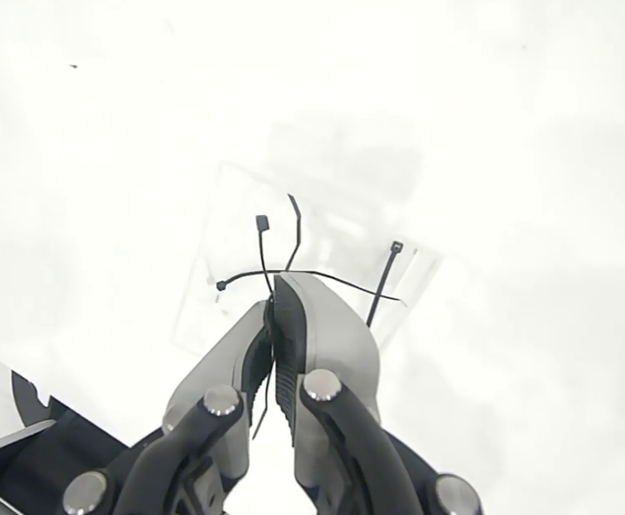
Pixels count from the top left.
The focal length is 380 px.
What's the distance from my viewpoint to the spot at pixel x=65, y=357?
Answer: Approximately 24.8 cm
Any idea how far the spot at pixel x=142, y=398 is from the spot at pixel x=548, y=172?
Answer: Approximately 26.5 cm
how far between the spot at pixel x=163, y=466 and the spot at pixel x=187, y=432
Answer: Approximately 0.9 cm
